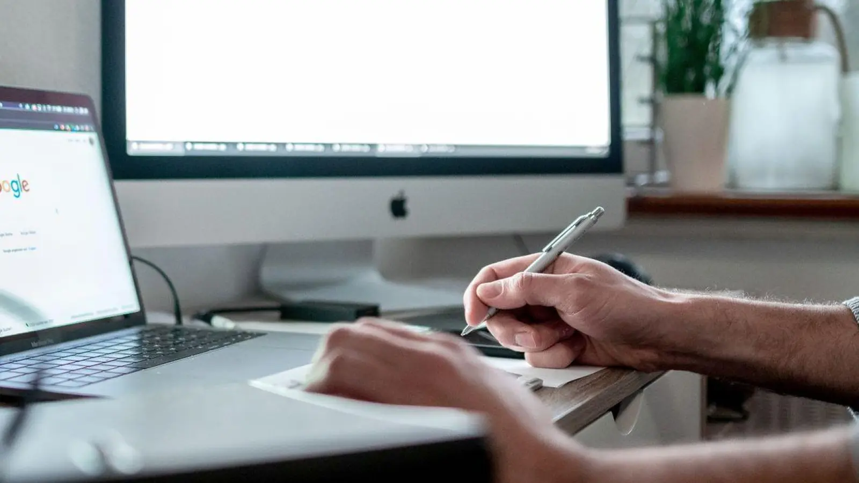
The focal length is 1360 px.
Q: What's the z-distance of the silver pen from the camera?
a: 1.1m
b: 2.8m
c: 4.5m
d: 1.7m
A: a
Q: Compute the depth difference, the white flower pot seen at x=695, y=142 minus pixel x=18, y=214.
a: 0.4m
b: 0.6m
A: b
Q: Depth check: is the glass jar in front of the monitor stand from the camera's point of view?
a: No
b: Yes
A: a
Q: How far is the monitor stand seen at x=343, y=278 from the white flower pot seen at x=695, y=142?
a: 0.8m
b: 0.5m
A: b
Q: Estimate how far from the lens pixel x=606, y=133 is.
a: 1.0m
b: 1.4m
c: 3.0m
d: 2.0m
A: b
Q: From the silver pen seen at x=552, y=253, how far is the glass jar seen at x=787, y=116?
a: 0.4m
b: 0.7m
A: b
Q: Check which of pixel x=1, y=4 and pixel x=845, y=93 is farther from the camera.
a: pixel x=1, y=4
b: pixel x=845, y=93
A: b
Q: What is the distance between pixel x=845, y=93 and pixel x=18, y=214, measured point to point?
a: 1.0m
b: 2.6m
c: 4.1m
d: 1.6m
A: a
